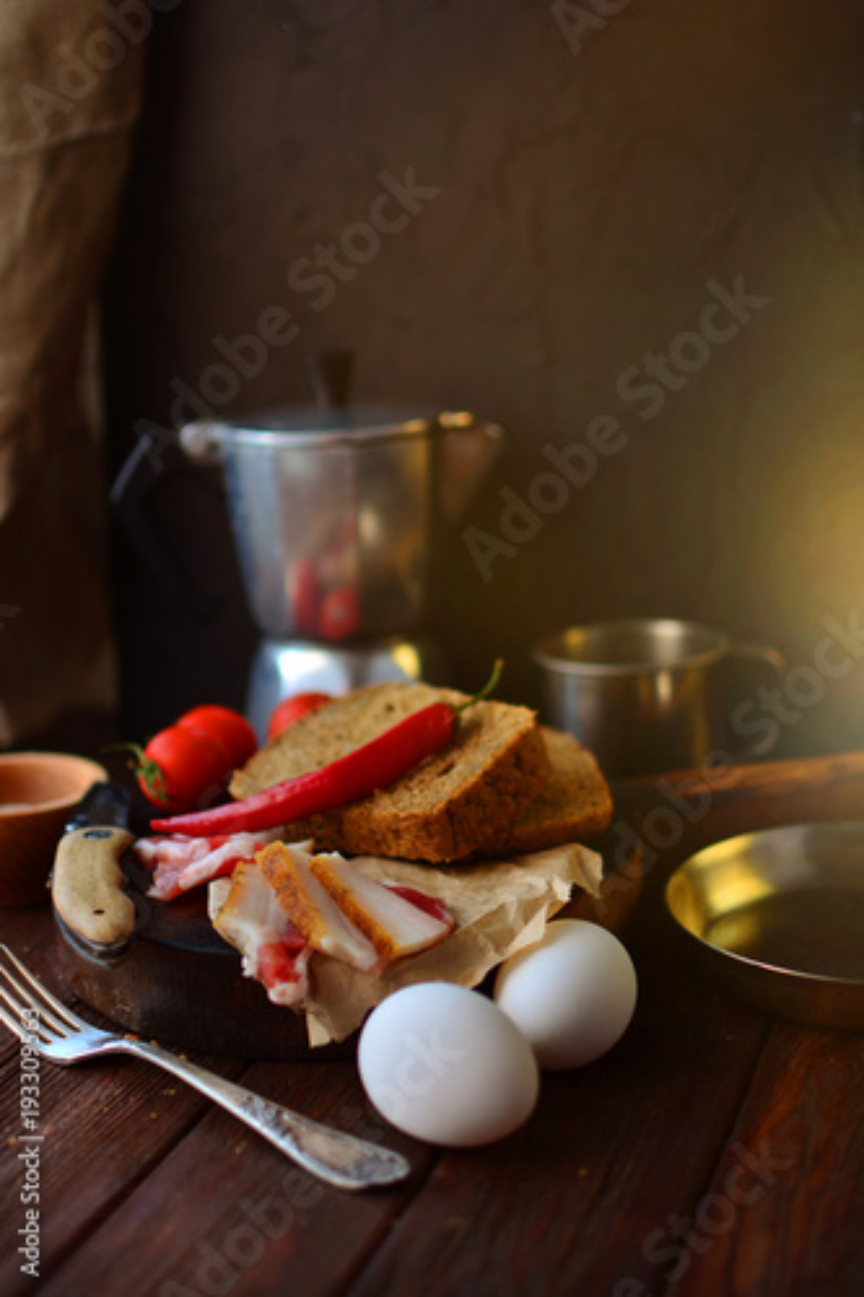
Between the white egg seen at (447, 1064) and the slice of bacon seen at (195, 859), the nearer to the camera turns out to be the white egg.
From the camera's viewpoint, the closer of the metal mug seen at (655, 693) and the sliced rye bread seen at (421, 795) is the sliced rye bread.
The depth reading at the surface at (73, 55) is 84.4cm.
